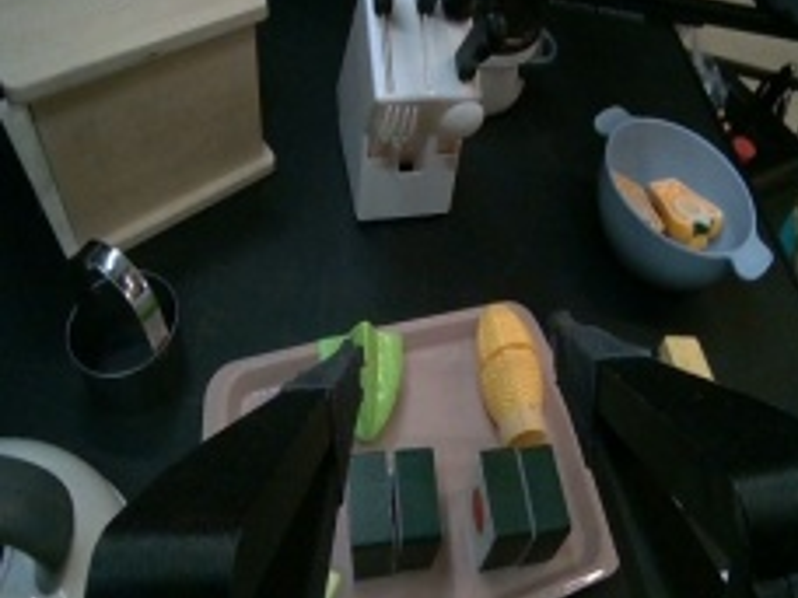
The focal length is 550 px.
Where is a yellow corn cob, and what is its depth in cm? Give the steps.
Location: (516, 375)
Edges: (482, 379), (541, 370)
Apparent span = sqrt((541 - 482)^2 + (379 - 370)^2) = 60 px
Real span: about 3.5 cm
Depth = focal length * real span / apparent span = 550 * 3.5 / 60 = 32.1 cm
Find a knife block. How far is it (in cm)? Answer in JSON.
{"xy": [421, 117], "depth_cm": 35.8}
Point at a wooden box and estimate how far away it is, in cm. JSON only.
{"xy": [124, 47], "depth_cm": 30.5}
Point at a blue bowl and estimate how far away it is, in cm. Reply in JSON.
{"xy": [673, 201], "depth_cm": 43.3}
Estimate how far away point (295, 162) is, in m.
0.42
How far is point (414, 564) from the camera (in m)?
0.28
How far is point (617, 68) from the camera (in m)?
0.58
